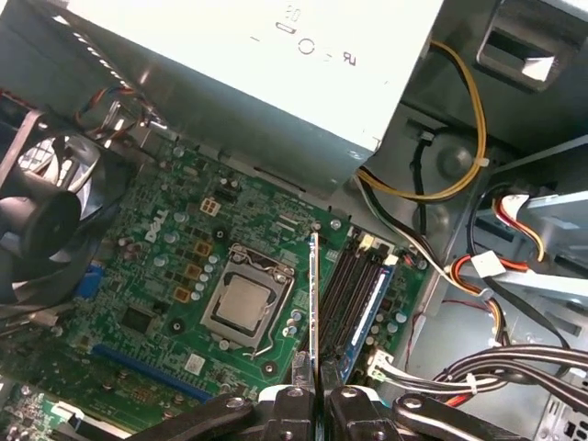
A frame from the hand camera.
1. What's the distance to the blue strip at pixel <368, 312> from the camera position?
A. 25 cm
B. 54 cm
A
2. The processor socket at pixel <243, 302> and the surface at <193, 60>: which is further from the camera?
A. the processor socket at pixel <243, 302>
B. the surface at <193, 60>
A
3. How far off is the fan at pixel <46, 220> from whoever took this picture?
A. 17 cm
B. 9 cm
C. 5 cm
A
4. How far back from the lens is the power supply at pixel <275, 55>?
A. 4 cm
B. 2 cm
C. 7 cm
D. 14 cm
D
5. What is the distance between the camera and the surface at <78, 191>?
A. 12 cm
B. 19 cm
B
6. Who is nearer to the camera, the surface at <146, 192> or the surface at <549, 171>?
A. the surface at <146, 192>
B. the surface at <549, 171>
B
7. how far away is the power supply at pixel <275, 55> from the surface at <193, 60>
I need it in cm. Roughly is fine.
3 cm
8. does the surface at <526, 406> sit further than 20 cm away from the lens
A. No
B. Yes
B
